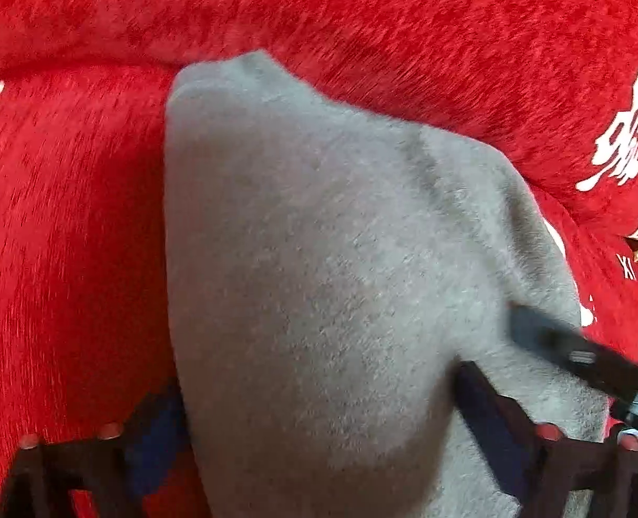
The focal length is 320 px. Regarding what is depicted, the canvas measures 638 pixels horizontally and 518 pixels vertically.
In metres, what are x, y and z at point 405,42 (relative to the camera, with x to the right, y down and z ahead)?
(0.042, -0.110, 0.132)

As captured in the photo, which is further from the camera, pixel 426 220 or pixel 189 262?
pixel 426 220

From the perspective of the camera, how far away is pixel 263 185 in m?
0.12

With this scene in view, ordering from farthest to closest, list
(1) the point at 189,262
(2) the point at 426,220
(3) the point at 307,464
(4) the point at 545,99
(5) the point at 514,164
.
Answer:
(5) the point at 514,164
(4) the point at 545,99
(2) the point at 426,220
(1) the point at 189,262
(3) the point at 307,464

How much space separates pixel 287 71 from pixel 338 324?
0.448ft

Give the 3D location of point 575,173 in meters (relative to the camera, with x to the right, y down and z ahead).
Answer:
(0.259, -0.091, 0.246)

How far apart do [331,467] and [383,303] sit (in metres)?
0.06

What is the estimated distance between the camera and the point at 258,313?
103 mm

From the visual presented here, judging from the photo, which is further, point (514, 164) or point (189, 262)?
point (514, 164)

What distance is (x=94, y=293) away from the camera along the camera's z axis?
111mm

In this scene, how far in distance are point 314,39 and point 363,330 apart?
0.449ft

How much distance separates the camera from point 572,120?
0.582 feet

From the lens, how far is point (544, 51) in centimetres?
13.1

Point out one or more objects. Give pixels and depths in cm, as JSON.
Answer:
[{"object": "grey garment", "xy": [338, 314], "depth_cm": 10.8}]

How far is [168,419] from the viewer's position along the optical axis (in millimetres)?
80

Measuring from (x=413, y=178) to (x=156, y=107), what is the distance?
0.15 m

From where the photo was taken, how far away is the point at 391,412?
0.10 meters

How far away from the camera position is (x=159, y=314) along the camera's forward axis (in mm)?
120
